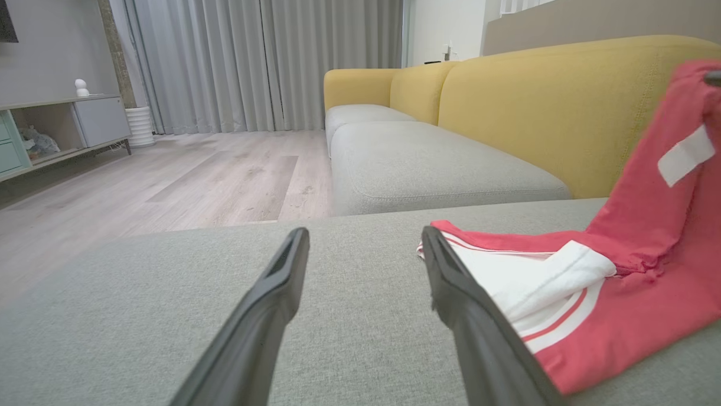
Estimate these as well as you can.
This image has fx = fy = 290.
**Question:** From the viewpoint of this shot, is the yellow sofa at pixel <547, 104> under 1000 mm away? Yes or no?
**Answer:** Yes

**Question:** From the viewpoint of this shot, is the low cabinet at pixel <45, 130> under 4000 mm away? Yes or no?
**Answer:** Yes

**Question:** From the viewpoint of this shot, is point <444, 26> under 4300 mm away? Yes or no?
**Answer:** Yes

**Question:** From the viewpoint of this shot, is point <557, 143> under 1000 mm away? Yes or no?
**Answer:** Yes

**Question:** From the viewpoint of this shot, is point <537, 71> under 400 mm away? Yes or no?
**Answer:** No

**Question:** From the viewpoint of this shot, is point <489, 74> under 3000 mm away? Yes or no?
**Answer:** Yes

